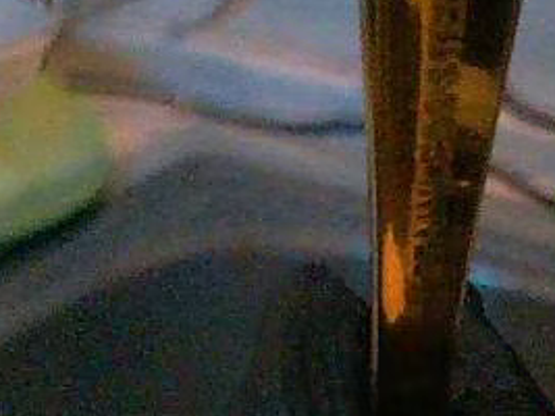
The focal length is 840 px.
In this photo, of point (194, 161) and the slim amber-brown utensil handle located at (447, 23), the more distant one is point (194, 161).
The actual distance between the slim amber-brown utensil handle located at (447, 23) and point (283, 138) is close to 0.38m.
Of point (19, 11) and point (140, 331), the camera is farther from point (19, 11).
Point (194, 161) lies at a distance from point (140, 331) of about 0.12m.
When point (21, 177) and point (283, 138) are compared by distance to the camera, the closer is point (21, 177).
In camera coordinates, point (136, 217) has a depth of 0.35m.
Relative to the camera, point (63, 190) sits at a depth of 0.35m.
